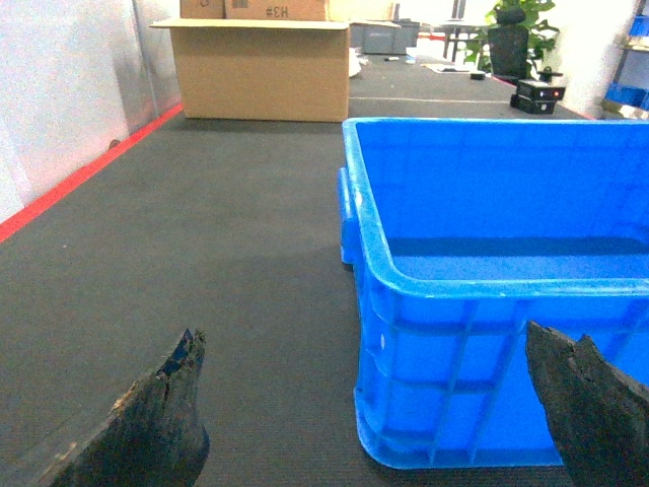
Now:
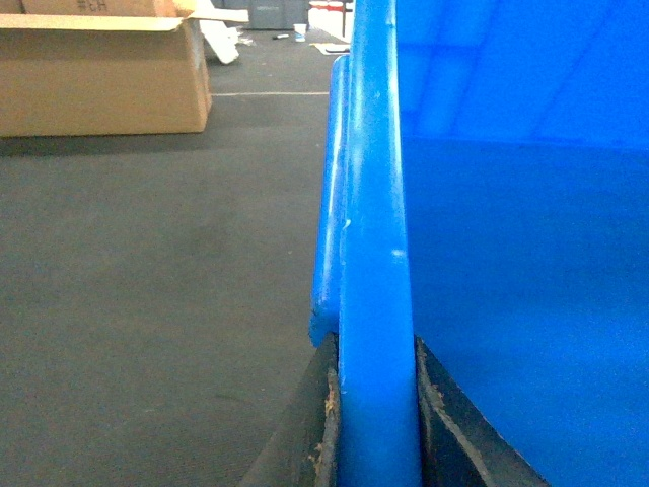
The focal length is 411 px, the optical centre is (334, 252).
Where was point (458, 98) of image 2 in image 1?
out of view
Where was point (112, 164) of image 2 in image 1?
[279, 139]
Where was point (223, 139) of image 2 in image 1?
hidden
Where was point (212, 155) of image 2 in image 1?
hidden
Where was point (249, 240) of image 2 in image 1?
hidden
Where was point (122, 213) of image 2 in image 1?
[299, 170]
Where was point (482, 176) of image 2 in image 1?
out of view
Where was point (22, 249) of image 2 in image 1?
[230, 186]
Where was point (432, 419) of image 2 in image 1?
on the gripper
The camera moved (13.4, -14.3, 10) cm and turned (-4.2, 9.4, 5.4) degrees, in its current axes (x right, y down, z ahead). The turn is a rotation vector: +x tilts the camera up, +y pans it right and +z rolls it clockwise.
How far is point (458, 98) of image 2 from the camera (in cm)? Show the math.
Match in image 1: out of view, so can't triangulate
Depth ≈ 27.5 cm
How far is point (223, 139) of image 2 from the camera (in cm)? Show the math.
Match in image 1: hidden, so can't triangulate
Depth ≈ 96.8 cm
